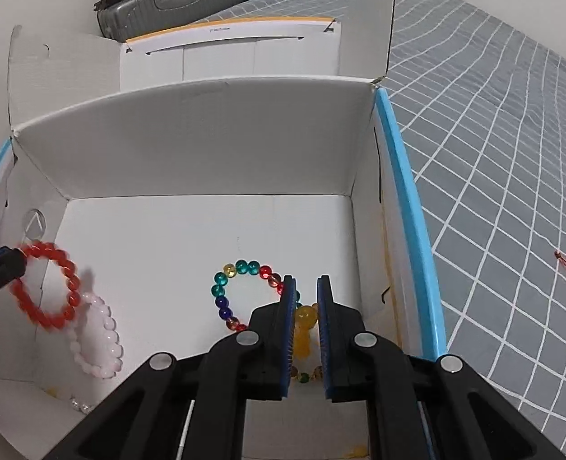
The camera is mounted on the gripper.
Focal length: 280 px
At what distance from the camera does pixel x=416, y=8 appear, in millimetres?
570 millimetres
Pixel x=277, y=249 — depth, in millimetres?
226 millimetres
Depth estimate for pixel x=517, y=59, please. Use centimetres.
45.7 centimetres
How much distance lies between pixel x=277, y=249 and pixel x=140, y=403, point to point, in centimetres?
17.5 centimetres
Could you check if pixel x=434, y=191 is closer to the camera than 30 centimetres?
yes
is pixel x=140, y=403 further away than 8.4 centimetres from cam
no
